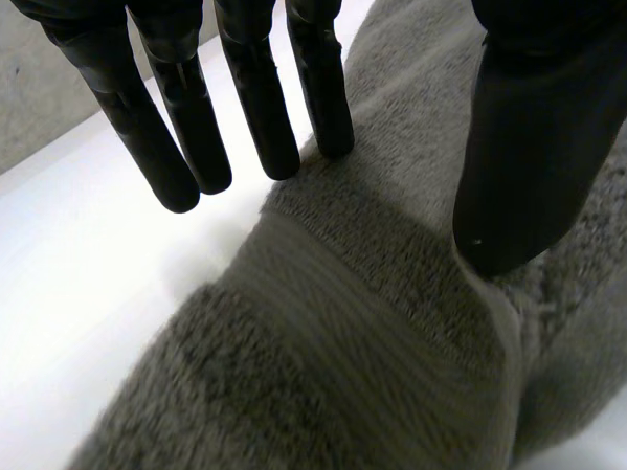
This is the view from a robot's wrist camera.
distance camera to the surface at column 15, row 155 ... 0.60 meters
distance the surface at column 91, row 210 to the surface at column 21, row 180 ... 0.20 meters
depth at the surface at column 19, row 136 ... 0.60 meters
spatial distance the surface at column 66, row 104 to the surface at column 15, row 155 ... 0.11 meters
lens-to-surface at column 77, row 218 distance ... 0.44 meters
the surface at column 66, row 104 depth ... 0.62 meters
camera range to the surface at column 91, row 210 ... 0.44 meters
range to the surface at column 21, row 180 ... 0.55 meters
